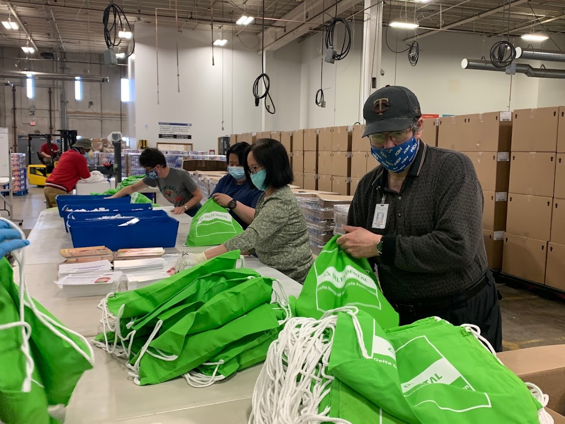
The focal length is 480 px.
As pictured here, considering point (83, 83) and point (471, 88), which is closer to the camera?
point (471, 88)

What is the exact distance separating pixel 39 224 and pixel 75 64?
17850 millimetres

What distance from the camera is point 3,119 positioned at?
763 inches

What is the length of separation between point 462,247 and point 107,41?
5564 mm

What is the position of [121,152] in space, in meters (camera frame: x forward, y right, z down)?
(11.01, -3.72, -1.37)

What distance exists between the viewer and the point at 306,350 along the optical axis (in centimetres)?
103

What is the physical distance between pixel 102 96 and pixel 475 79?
14.6 m

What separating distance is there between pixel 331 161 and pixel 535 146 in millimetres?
3380

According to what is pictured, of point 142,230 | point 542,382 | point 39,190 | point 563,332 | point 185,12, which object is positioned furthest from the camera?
point 39,190

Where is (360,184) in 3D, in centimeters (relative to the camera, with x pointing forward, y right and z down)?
(197, 32, -11)

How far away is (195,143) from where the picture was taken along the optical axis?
46.5 feet

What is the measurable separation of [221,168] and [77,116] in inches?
515

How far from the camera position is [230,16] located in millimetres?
13398

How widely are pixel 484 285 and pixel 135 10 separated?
13354mm

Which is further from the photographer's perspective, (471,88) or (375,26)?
(471,88)

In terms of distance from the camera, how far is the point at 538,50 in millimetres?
10359

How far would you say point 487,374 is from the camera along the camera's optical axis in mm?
1003

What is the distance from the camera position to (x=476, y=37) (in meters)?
14.2

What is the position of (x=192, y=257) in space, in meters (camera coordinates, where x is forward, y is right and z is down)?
(2.35, -0.44, 0.22)

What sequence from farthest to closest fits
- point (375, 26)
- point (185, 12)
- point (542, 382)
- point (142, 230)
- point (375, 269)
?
point (185, 12), point (375, 26), point (142, 230), point (375, 269), point (542, 382)

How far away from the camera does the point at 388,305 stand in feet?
5.09

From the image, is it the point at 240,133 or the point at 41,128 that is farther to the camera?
the point at 41,128

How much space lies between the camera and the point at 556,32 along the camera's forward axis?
1416 centimetres
